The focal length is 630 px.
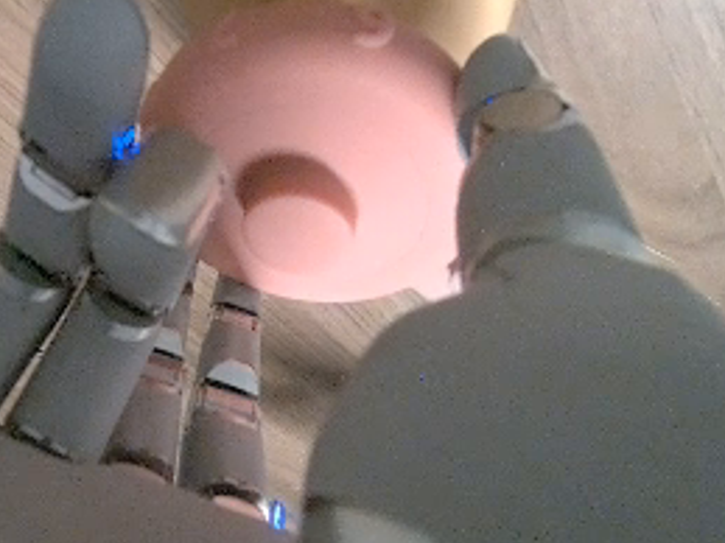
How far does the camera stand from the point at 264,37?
4.84 inches

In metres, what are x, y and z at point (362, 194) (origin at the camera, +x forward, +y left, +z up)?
(0.136, 0.001, 0.015)

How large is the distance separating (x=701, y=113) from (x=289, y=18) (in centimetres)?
14.1

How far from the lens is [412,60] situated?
126 mm

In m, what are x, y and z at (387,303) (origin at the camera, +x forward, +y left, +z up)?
(0.306, -0.008, -0.014)

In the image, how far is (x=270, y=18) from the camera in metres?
0.12

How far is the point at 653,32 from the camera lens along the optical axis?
0.20 m

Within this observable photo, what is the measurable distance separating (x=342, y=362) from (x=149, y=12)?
21.7 cm

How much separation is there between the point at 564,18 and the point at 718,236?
0.330 feet

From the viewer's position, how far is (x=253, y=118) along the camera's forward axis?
0.419 ft

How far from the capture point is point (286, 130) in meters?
0.13

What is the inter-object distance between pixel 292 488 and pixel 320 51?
511mm

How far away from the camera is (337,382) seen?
15.40 inches

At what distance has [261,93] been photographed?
12.5 centimetres

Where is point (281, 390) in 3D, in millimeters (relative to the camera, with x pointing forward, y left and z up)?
(416, 56, -74)

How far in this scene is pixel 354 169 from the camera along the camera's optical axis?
13.3 cm

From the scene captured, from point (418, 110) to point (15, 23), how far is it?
0.17 metres
